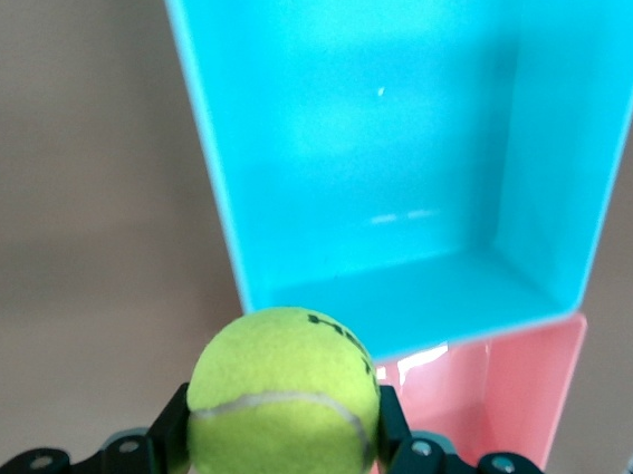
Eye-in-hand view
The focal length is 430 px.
> Distance of pixel (257, 123) from the lens (centimeters)?
31.5cm
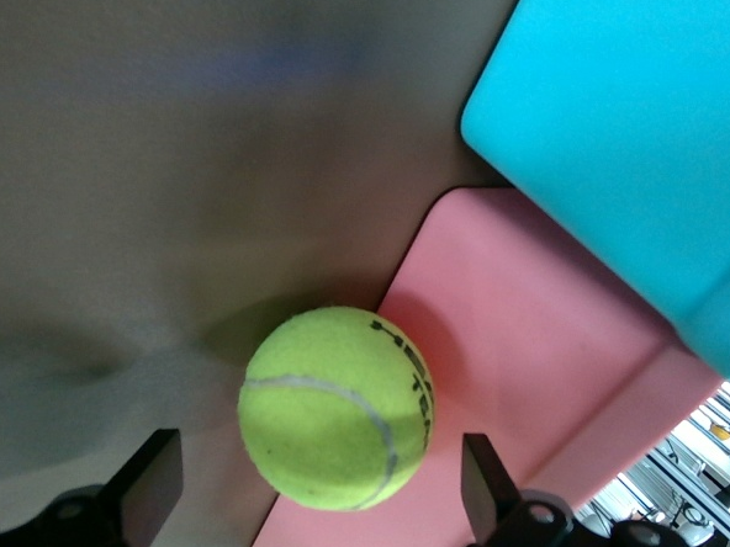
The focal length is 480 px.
> Distance of pixel (58, 277) from the lens (centimeters)?
10.0cm
